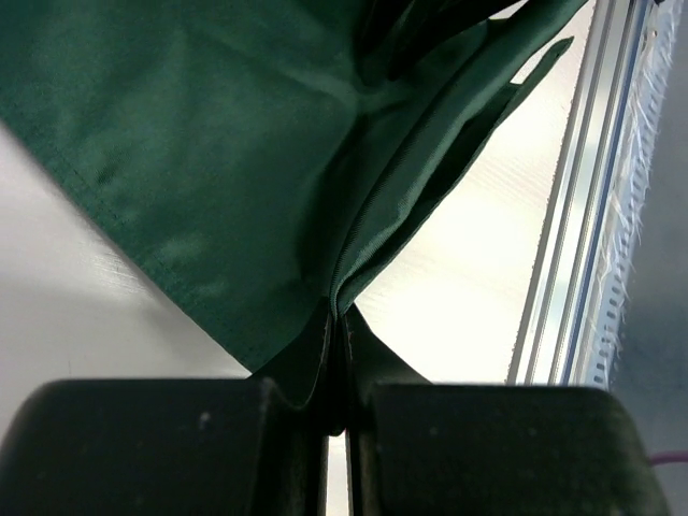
Would you say the dark green napkin located at column 216, row 141 lies more than 300 mm from where the camera is?
=> no
How far back from the lens is the spot at column 644, row 290? Report lengths in millimetres.
=> 396 mm
How far does the camera sit from the spot at column 608, row 52? Report lengths in millimetres.
=> 349 mm
how far away is the spot at column 342, row 20 from the camera in this shot
Report lengths in millimetres.
=> 198 mm
